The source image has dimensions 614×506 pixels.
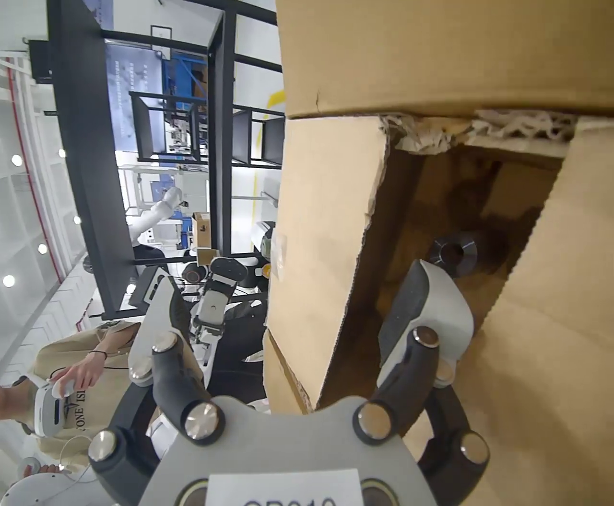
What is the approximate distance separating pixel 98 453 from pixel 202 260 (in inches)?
36.04

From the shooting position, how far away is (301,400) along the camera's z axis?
8.66 inches

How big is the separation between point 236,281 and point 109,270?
46.4cm

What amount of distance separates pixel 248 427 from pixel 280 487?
15 mm

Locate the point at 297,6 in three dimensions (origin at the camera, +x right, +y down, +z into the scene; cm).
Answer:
(-0.3, -15.3, 13.2)

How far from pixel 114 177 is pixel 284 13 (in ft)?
2.557

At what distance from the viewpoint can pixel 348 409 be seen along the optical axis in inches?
2.40

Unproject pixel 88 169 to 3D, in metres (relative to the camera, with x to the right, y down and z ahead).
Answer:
(-0.499, -0.198, 0.520)

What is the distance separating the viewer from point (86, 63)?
48.6cm

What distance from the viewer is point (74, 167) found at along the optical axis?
473 millimetres

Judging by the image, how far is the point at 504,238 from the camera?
190 millimetres

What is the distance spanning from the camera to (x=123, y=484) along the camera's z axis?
0.057 m

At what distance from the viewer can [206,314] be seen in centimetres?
37.9

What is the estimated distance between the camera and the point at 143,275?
0.361 metres

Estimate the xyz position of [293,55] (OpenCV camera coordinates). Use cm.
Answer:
(-0.5, -13.3, 15.0)

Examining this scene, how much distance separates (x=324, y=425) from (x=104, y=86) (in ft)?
3.073

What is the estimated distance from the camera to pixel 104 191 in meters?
0.608

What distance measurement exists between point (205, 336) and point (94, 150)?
551 mm
